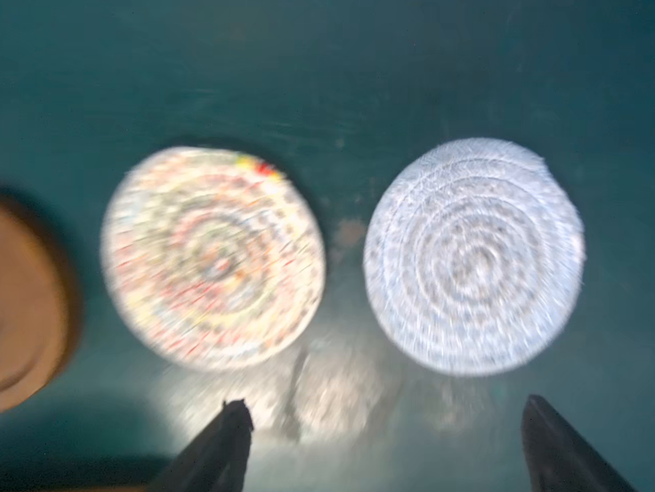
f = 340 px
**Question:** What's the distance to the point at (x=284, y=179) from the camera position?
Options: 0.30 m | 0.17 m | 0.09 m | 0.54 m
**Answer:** 0.17 m

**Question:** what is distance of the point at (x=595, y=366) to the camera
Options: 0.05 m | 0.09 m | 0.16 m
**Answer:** 0.16 m

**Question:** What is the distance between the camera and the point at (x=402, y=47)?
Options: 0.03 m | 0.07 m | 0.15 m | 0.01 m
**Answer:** 0.15 m

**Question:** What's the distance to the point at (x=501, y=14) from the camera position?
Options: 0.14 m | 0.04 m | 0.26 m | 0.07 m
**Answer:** 0.14 m

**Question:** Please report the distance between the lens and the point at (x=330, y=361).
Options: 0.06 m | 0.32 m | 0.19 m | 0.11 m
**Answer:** 0.19 m

